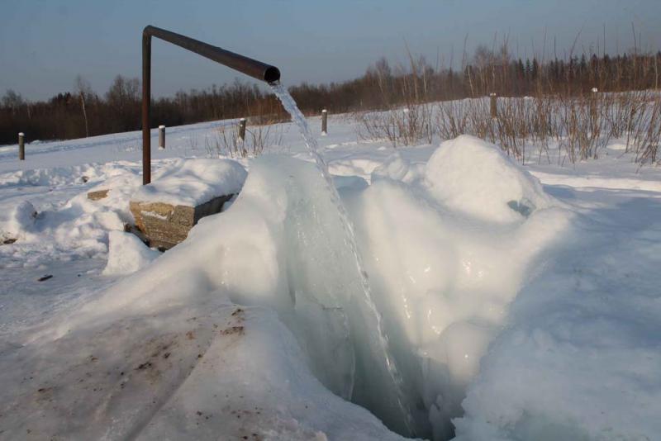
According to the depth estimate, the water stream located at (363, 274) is 11.3 feet from the camera.
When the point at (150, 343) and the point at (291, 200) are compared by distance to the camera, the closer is the point at (150, 343).
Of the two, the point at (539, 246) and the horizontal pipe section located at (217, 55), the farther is the horizontal pipe section located at (217, 55).
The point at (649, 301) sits 9.3 feet from the camera.
